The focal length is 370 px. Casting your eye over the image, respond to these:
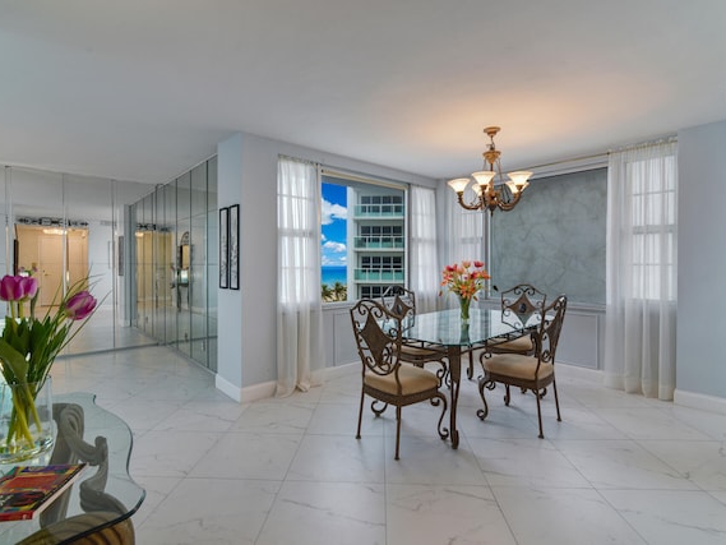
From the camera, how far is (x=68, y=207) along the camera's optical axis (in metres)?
5.76

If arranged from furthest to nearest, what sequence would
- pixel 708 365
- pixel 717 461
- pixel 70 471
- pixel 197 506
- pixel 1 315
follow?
pixel 1 315, pixel 708 365, pixel 717 461, pixel 197 506, pixel 70 471

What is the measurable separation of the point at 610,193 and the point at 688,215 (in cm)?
74

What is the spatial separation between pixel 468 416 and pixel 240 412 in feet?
6.73

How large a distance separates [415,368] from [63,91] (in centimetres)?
330

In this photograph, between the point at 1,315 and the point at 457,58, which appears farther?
the point at 1,315

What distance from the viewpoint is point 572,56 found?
7.16ft

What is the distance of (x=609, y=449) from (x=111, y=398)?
14.4ft

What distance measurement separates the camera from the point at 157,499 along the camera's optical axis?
2150mm

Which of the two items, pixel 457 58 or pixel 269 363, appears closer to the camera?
pixel 457 58

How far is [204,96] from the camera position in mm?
2787

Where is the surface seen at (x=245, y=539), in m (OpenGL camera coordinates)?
(-0.57, -1.31, -1.84)

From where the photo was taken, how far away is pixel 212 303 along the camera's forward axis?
4414mm

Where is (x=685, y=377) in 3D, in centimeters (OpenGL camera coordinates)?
(306, -99, -344)

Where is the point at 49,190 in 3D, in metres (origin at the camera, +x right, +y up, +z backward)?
(-4.61, 1.20, -5.57)

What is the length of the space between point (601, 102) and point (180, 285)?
5354mm

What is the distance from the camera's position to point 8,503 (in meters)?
0.99

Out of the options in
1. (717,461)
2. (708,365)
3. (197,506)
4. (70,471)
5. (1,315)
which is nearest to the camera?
(70,471)

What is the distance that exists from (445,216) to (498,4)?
3.90 meters

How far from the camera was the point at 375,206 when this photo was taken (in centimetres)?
624

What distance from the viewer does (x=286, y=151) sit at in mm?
3937

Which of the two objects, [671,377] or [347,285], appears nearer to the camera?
[671,377]

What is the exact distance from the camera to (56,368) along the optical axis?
482cm
